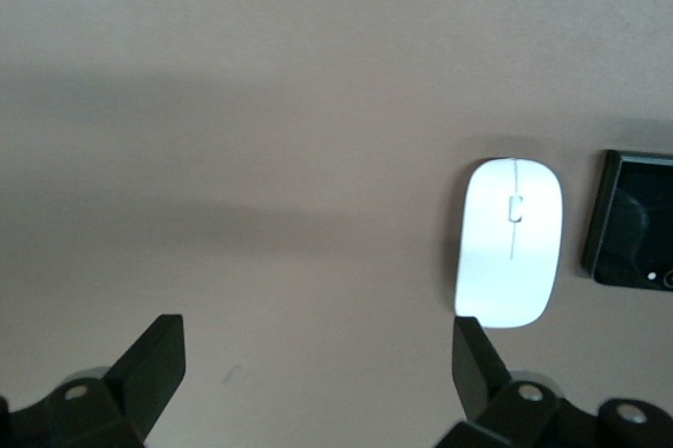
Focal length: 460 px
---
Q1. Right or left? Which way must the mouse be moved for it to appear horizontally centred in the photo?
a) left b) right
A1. a

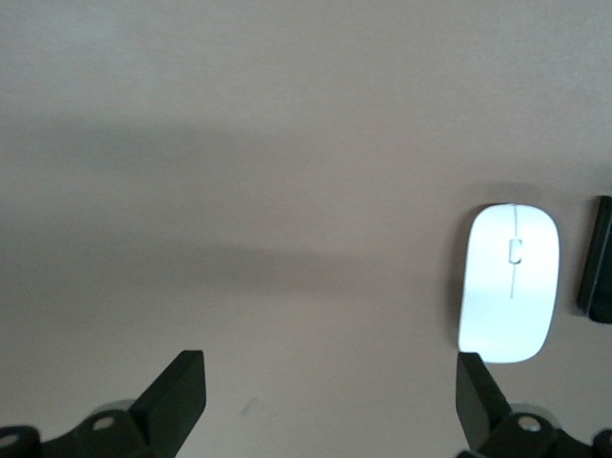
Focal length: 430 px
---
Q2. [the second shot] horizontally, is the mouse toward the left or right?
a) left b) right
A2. b

